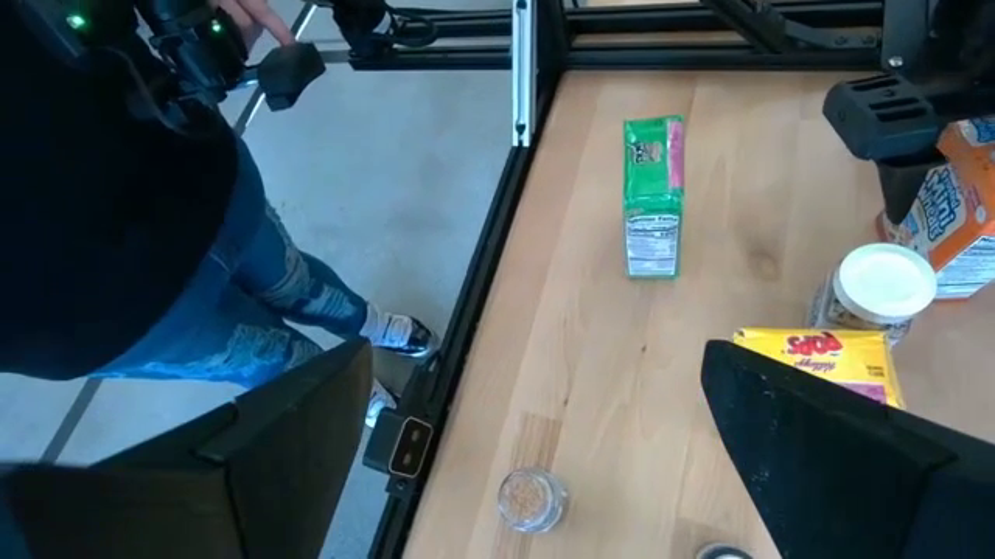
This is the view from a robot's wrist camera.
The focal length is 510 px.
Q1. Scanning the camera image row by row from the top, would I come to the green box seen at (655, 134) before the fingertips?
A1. Yes.

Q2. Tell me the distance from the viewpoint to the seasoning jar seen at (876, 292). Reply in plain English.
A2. The seasoning jar seen at (876, 292) sits about 27.5cm away.

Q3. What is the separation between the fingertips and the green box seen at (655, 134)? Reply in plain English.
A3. 27.7cm.

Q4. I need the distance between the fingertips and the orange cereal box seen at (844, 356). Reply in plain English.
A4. I'd put it at 21.8cm.

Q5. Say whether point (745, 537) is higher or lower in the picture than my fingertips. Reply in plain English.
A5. In the picture, point (745, 537) appears lower than the fingertips.

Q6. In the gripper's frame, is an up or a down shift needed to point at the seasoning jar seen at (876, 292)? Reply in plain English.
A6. To aim directly at the seasoning jar seen at (876, 292), the end effector must shift, in its own frame, down.

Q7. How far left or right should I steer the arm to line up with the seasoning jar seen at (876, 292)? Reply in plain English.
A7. Probably 19.9cm to the right.

